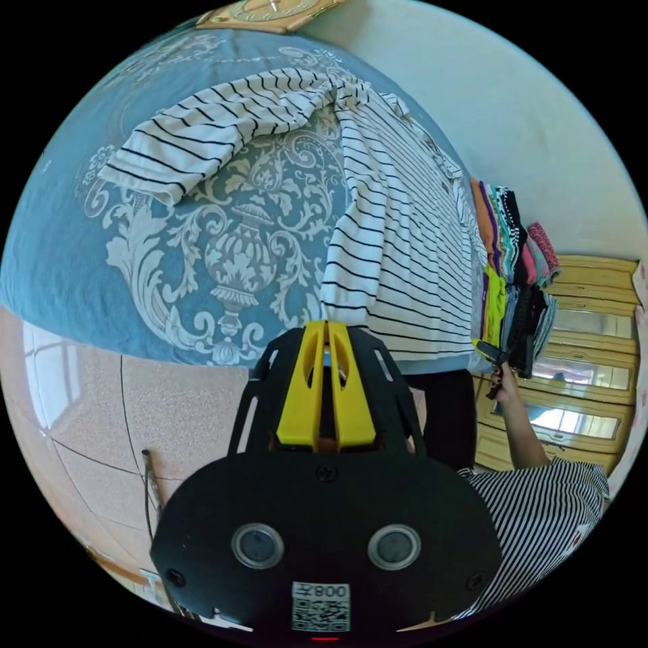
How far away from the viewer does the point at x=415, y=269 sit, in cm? 42.0 centimeters
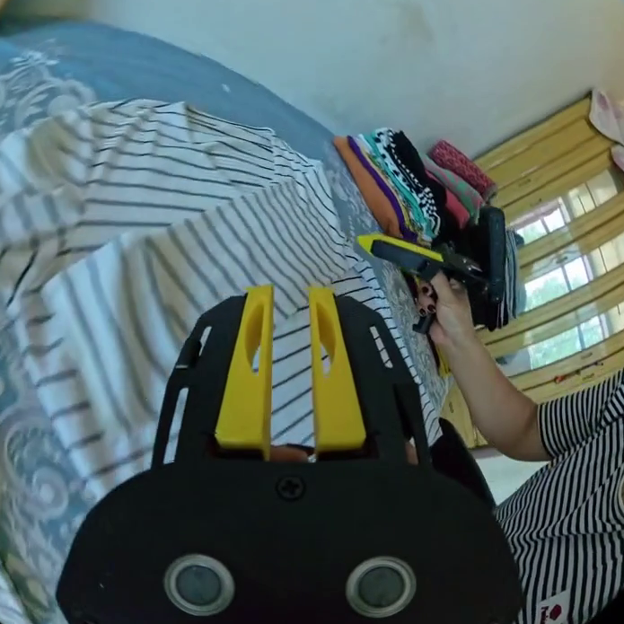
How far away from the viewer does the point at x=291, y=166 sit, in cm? 57.9 centimeters
